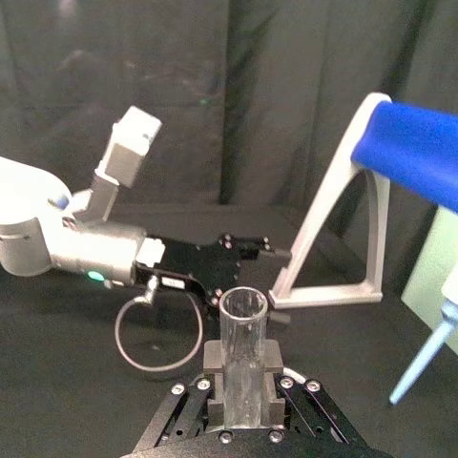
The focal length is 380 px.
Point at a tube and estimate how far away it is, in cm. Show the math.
Position in the image: (242, 304)
Opposite edges: (221, 357), (263, 357)
Apparent span = 263 - 221 = 42 px
Real span ≈ 1.5 cm
Distance from the camera = focal length * real span / apparent span = 380 * 1.5 / 42 = 13.6 cm
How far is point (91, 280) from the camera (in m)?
0.53
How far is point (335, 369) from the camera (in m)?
0.42
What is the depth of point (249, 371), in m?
0.14
